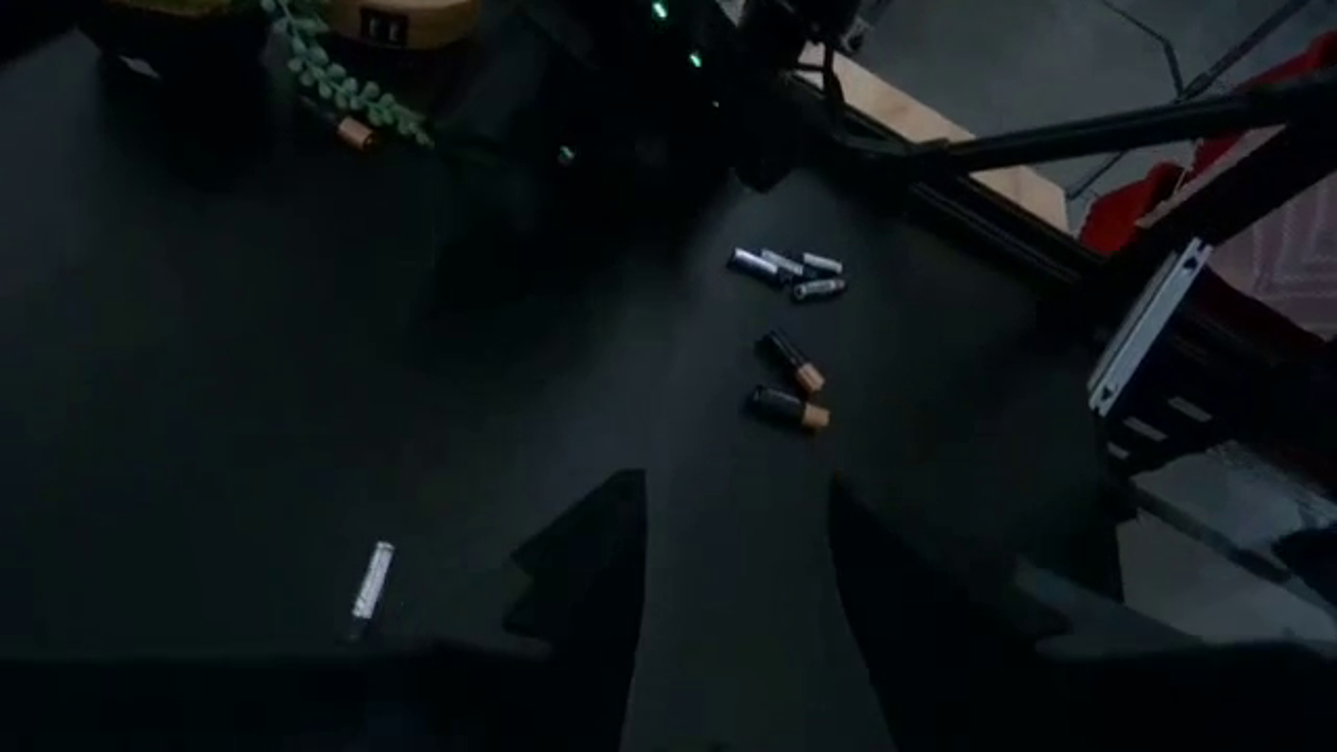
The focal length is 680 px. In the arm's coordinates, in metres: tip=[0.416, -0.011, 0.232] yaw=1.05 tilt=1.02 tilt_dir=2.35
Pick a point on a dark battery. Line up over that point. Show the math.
Dark battery: at (778, 406)
Spot straight below the gripper: (484, 718)
Offset right in the picture ≈ 0.141 m
Offset up in the picture ≈ 0.176 m
Picture right, in the arm's axes = (cos(yaw), sin(yaw)) = (cos(1.05), sin(1.05)) = (0.498, 0.867)
Picture up, in the arm's axes = (-sin(yaw), cos(yaw)) = (-0.867, 0.498)
Move = offset right * picture right + offset up * picture up = 0.141 * (0.498, 0.867) + 0.176 * (-0.867, 0.498) = (-0.082, 0.210) m
Target = tip + move = (0.416, -0.011) + (-0.082, 0.210) = (0.334, 0.199) m
Length of the move = sqrt((-0.082)^2 + 0.210^2) = 0.225 m
Already lined up (within 0.02 m)? 0.225 >= 0.02, so no
